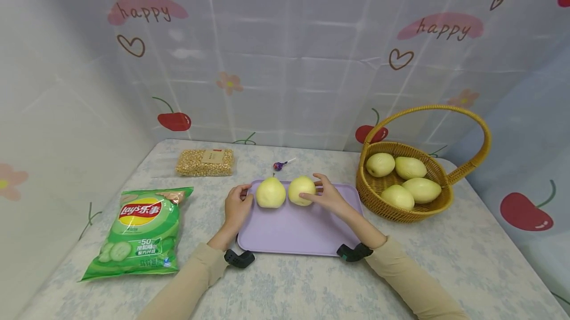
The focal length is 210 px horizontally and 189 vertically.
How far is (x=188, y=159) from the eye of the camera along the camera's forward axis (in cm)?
61.4

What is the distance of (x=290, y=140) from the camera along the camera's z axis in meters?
0.714

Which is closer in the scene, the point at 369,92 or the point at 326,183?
the point at 326,183

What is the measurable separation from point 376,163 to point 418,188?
0.408 feet

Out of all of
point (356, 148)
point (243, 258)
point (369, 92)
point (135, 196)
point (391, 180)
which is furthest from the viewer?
point (356, 148)

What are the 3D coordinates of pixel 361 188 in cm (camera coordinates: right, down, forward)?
(20.6, 8.4, 55.9)

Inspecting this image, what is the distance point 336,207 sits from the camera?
44.7cm

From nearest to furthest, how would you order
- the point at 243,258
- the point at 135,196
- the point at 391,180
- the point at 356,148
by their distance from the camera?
1. the point at 243,258
2. the point at 135,196
3. the point at 391,180
4. the point at 356,148

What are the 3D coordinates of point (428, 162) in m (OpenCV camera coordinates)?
(0.418, 0.009, 0.612)

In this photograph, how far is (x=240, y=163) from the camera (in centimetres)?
66.7

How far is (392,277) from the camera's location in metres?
0.396

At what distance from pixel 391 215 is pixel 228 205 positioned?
392mm

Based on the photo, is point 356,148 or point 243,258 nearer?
point 243,258

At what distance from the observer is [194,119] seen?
670mm

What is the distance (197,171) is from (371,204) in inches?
19.01

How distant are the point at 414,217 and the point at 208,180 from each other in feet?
1.746

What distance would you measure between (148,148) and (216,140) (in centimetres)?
21.0

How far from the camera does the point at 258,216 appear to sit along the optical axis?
523 mm

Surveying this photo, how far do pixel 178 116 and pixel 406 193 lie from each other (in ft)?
2.262

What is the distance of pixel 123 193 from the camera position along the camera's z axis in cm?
52.8

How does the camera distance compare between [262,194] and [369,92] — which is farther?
[369,92]

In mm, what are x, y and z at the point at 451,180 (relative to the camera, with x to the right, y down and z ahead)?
(418, 56, 529)

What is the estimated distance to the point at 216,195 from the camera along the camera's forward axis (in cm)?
57.7
